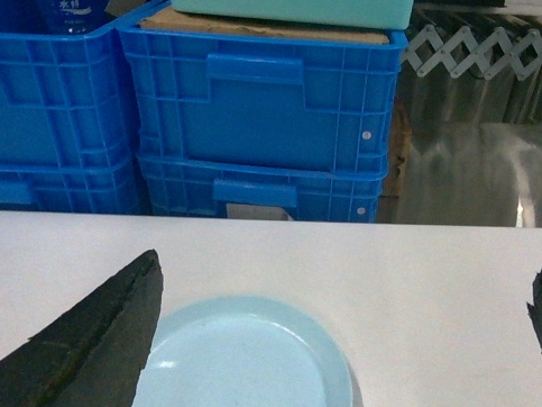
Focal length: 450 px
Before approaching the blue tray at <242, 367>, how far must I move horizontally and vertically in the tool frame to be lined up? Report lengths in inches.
Go 2.5 inches to the left and 10.1 inches down.

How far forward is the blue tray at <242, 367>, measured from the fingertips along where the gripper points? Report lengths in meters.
0.159 meters forward.

